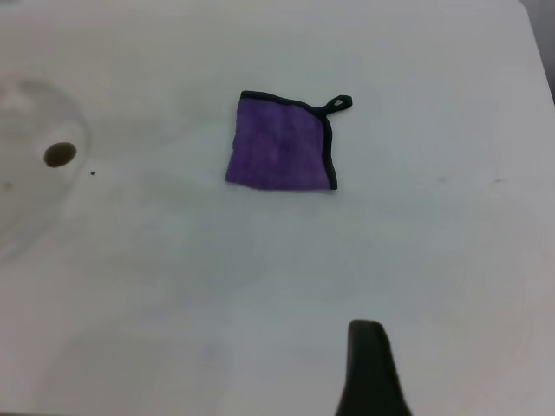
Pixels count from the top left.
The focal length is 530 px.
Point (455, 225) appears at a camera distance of 53 cm.
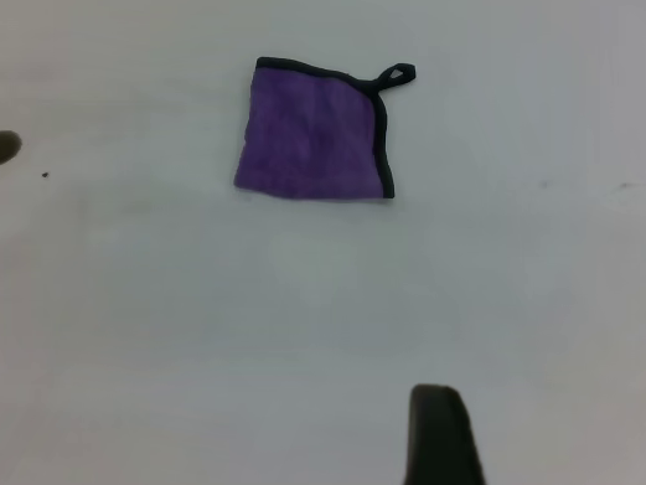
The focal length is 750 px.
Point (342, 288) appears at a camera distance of 51 cm.
